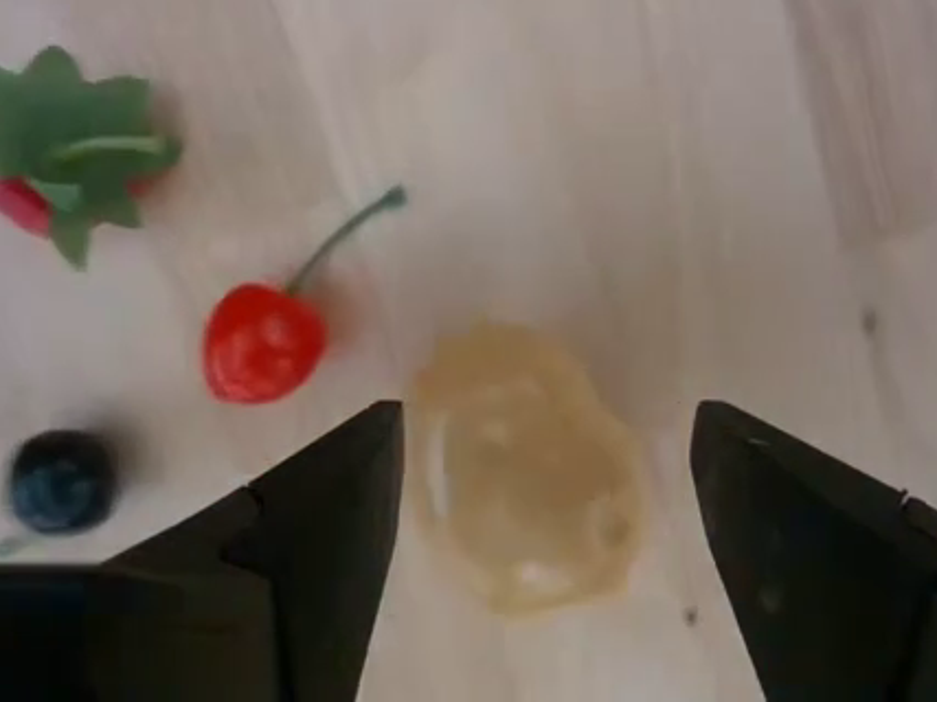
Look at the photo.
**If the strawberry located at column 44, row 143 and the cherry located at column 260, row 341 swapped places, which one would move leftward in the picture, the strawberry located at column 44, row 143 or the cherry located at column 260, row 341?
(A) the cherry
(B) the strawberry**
(A)

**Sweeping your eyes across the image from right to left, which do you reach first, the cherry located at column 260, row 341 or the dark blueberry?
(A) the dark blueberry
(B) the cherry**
(B)

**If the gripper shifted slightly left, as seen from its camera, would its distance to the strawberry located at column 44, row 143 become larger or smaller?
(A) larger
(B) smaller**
(B)

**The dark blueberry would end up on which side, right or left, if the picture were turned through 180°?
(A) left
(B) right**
(B)

